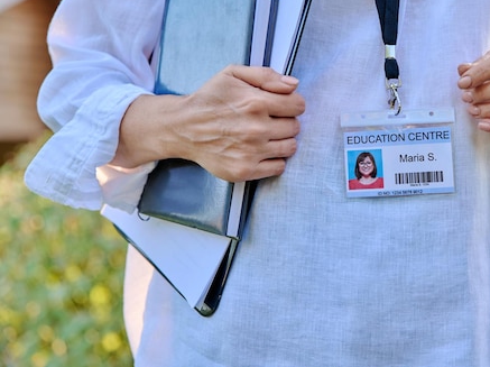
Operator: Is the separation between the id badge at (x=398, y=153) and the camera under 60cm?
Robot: no
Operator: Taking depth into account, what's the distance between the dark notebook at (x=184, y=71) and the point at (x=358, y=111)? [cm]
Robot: about 16.1cm
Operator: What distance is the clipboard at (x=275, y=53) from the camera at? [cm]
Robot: about 108.0cm
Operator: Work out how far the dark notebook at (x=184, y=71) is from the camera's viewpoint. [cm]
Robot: about 111.0cm
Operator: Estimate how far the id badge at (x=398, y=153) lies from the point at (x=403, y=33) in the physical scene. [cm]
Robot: about 10.7cm
